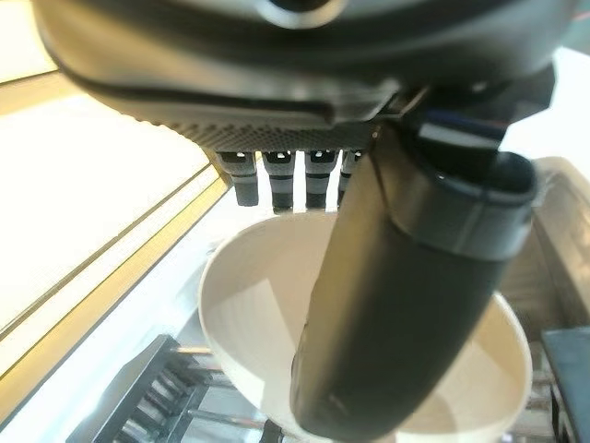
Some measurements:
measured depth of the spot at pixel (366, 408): 7.4 cm.
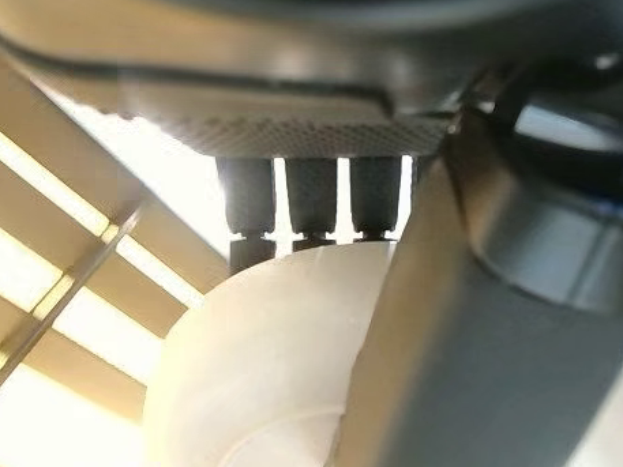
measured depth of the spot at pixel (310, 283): 9.4 cm.
